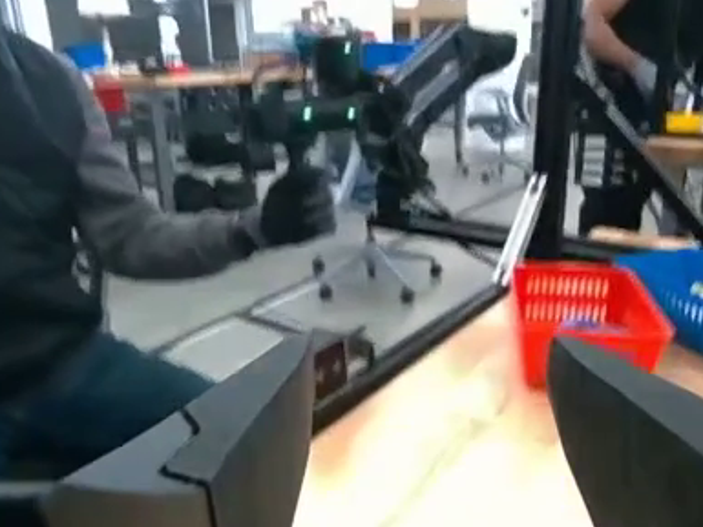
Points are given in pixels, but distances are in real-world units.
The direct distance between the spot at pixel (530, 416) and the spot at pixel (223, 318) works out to 236.5 cm.
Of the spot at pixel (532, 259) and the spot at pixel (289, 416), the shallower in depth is the spot at pixel (289, 416).
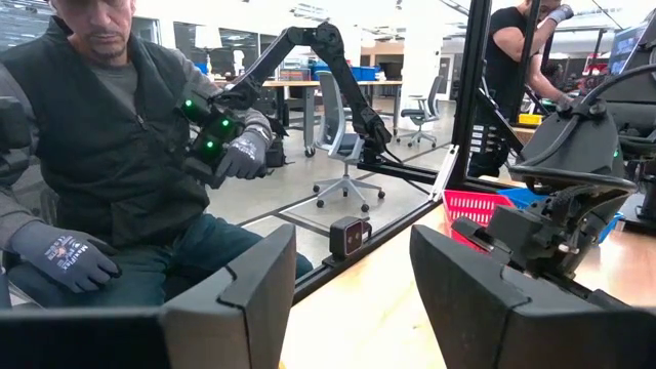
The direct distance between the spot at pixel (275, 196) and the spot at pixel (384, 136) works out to 231.7 cm.
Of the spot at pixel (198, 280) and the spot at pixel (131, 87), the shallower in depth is the spot at pixel (131, 87).
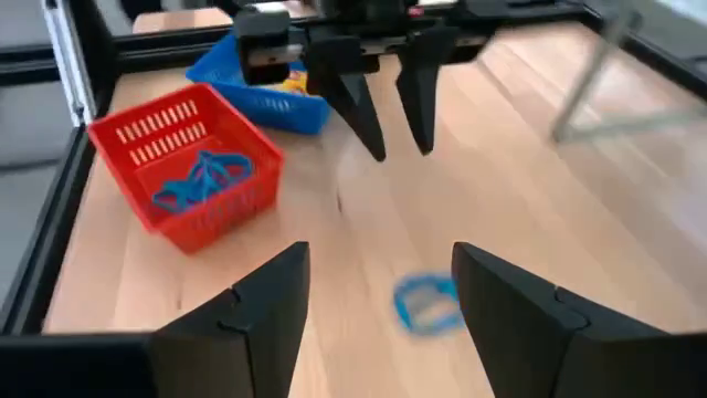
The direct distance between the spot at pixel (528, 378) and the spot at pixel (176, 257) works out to 28.1 cm.
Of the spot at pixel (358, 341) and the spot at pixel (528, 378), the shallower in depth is the spot at pixel (528, 378).
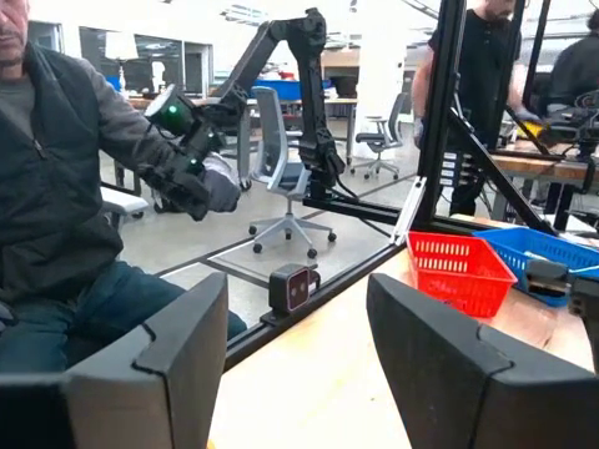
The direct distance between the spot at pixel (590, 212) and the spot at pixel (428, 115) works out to 289.4 cm.
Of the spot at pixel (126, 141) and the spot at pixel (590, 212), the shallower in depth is the spot at pixel (126, 141).
